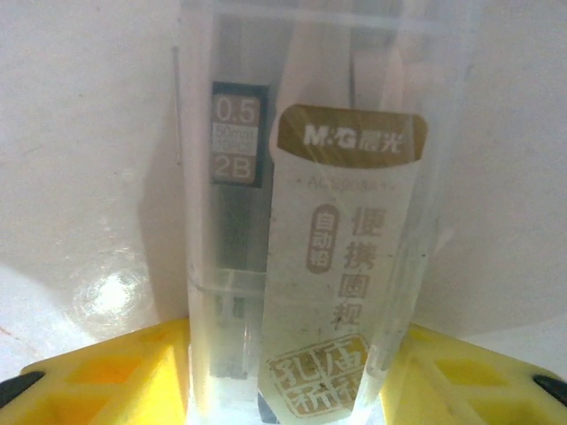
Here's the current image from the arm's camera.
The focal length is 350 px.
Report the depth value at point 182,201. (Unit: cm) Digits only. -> 7.6
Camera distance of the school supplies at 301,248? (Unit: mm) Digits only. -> 66
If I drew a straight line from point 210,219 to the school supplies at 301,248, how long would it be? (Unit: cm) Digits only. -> 1.9
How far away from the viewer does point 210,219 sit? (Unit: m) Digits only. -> 0.069
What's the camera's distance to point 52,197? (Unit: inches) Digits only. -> 3.0
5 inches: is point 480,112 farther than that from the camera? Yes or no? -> no
